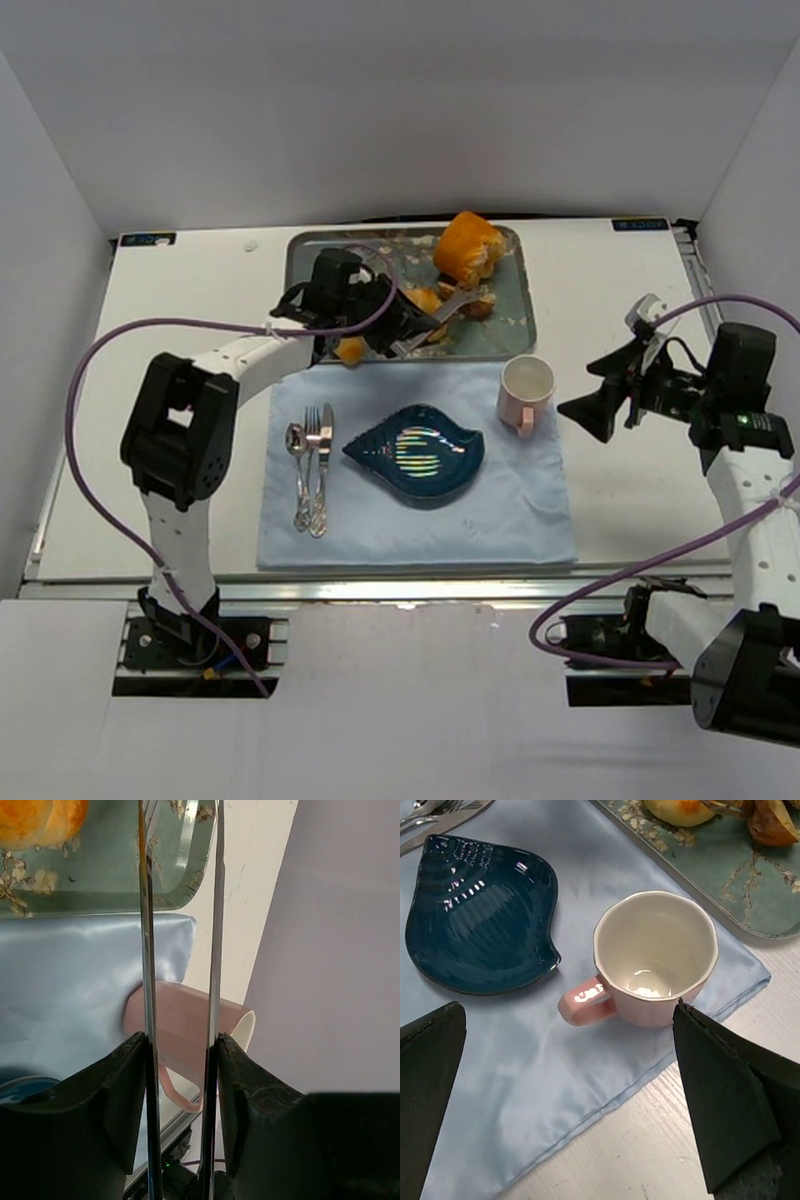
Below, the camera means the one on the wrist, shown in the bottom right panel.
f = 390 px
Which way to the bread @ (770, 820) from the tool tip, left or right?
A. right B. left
A
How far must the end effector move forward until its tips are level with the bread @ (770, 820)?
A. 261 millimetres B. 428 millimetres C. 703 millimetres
A
